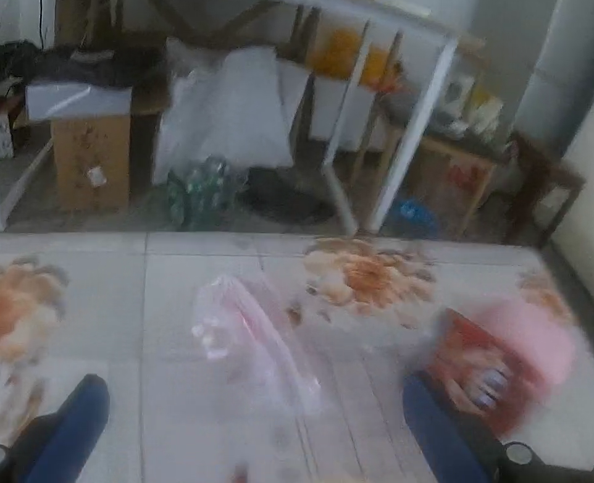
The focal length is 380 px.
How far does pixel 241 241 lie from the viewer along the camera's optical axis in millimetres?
340

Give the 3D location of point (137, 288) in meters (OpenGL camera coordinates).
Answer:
(-0.118, -0.034, -0.264)

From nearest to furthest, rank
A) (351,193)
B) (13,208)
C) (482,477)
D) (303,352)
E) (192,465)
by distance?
(482,477), (192,465), (303,352), (13,208), (351,193)

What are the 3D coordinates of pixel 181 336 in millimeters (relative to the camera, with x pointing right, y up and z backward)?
(-78, -64, -244)

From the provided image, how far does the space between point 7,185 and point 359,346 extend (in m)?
1.320

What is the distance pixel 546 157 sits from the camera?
1.340m

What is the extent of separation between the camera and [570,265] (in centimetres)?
163.8

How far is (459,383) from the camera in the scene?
202mm

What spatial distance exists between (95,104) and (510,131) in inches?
71.21

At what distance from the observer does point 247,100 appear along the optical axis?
1308 millimetres

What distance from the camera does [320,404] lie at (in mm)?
236

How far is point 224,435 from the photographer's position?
20.0 cm

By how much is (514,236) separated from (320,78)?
1.166 metres

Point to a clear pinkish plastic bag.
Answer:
(248, 337)

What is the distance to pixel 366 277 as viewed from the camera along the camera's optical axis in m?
0.348

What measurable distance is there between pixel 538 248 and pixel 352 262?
175.8 cm

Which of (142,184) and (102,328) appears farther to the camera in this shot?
(142,184)

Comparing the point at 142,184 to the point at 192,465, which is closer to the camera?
the point at 192,465
